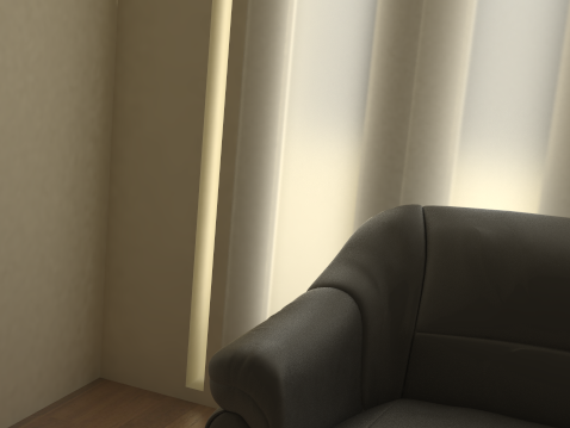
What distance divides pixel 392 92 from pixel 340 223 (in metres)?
0.44

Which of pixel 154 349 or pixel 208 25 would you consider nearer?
pixel 208 25

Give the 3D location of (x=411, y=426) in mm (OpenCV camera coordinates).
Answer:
(301, 504, 2498)

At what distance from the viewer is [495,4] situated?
9.81 ft

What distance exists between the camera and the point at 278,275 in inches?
134

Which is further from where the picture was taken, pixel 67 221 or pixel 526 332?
pixel 67 221

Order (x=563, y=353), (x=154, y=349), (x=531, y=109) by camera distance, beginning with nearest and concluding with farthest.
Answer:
(x=563, y=353) → (x=531, y=109) → (x=154, y=349)

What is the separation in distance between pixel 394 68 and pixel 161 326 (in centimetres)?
122

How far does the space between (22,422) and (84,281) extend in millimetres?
516

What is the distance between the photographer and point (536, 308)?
2.66m

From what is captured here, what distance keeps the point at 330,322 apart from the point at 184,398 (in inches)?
47.0

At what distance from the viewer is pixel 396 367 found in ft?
9.23

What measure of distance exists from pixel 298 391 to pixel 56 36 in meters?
1.46

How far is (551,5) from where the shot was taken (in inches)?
115

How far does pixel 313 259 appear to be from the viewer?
3.35 meters

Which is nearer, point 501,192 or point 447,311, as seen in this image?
point 447,311

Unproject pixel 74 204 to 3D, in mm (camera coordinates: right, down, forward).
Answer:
(-690, -31, 3467)

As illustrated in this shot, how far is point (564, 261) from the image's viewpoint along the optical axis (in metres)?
2.66

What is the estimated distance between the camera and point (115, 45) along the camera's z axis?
11.6 feet

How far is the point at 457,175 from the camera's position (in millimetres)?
3117

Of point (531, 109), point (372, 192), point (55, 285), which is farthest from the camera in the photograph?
point (55, 285)

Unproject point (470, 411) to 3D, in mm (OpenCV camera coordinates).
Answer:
(464, 496, 2639)

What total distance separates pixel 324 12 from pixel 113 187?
0.98m
